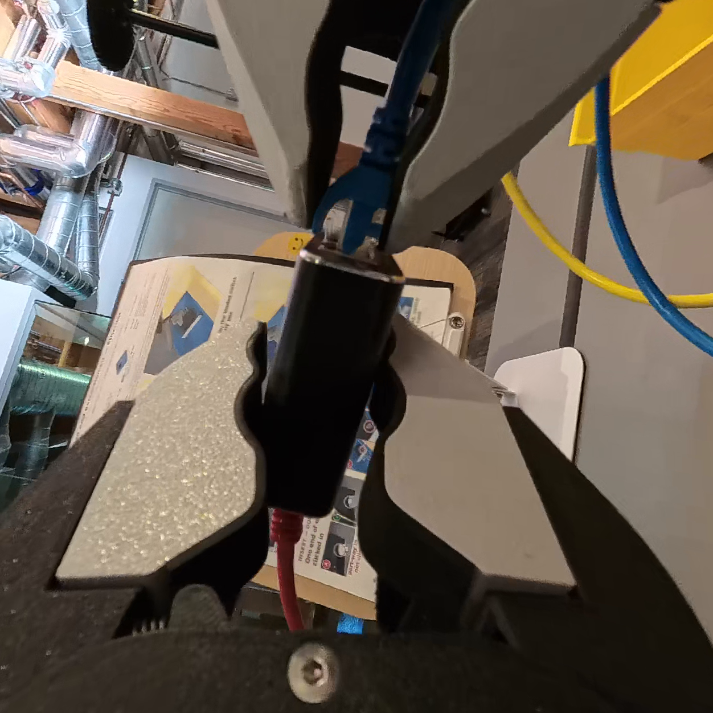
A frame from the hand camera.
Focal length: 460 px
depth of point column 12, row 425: 3.6 m.
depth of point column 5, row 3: 2.5 m.
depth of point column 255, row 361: 0.1 m.
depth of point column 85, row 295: 3.2 m.
